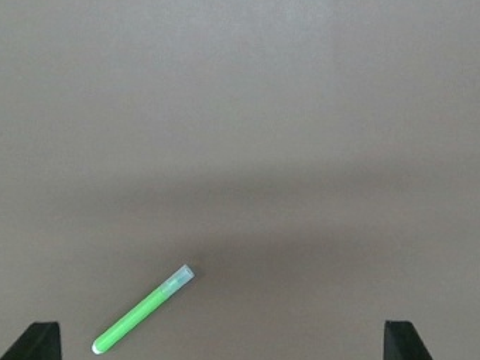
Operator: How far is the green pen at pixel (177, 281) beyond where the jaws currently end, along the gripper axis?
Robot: Approx. 38.7 cm.
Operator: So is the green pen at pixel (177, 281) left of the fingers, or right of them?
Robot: It's left for the green pen at pixel (177, 281).
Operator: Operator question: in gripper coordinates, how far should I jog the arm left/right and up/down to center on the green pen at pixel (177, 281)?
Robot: Move the gripper 7.4 cm left and 13.2 cm down.
